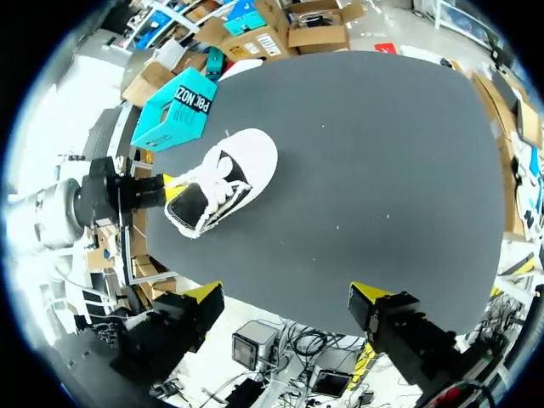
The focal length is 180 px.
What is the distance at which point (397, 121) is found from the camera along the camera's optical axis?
27.1 centimetres

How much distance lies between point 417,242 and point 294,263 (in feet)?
0.802

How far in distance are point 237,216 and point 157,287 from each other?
1749mm

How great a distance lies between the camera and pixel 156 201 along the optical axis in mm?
224

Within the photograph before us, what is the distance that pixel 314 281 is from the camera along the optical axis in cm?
33.0

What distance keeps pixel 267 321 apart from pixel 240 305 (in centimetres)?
26.3

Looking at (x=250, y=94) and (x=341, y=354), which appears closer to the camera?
(x=250, y=94)

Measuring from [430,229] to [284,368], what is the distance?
114.1cm

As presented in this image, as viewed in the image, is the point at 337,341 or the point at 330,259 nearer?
the point at 330,259

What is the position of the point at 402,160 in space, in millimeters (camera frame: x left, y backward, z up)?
(-222, -270, 108)

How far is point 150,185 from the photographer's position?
21.7 centimetres

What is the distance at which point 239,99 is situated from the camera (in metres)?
0.433

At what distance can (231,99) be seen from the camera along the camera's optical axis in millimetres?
446

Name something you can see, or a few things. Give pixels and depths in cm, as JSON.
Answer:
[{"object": "shoe", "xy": [234, 175], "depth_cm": 23.9}]

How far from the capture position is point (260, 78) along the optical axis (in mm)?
409

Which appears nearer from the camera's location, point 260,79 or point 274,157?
point 274,157

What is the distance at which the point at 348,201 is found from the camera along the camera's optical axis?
0.312 meters

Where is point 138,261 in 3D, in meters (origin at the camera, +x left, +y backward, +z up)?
(1.744, -1.572, -0.527)
